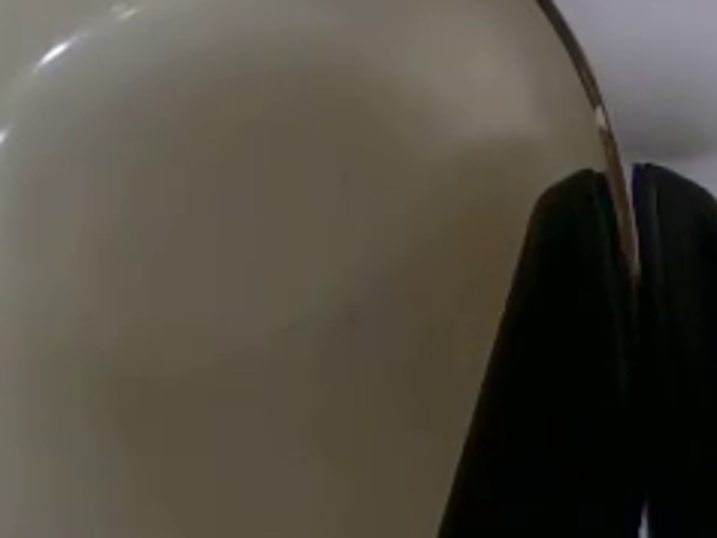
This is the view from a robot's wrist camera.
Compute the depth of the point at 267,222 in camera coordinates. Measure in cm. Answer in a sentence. The point at 267,222 sits 17.6cm from the camera.
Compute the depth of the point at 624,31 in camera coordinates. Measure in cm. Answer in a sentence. The point at 624,31 sits 19.6cm from the camera.
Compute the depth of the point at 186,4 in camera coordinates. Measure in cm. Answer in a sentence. The point at 186,4 sits 17.9cm from the camera.
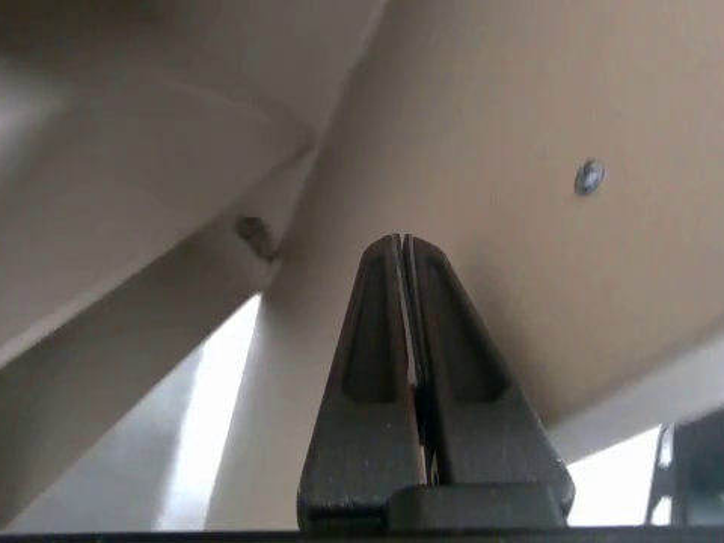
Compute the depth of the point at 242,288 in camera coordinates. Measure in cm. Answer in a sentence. The point at 242,288 sits 67.5cm from the camera.
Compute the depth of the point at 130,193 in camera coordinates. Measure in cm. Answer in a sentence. The point at 130,193 sits 36.2cm from the camera.
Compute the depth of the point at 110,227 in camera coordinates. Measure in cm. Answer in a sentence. The point at 110,227 sits 33.7cm from the camera.
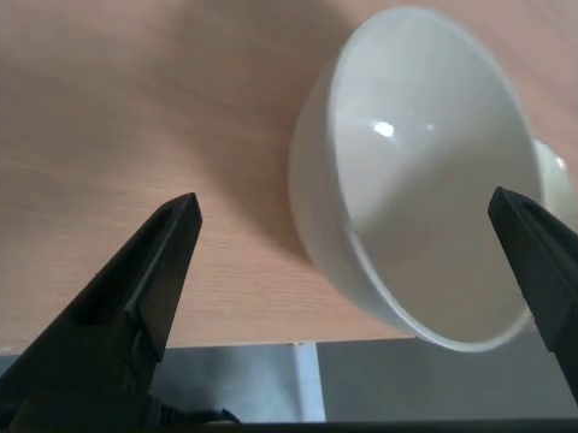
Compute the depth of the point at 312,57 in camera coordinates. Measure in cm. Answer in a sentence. The point at 312,57 sits 21.0cm from the camera.
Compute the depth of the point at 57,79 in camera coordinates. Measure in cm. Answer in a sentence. The point at 57,79 sits 13.9cm from the camera.
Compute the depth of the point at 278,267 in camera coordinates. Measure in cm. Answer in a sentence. The point at 278,267 sits 17.1cm from the camera.
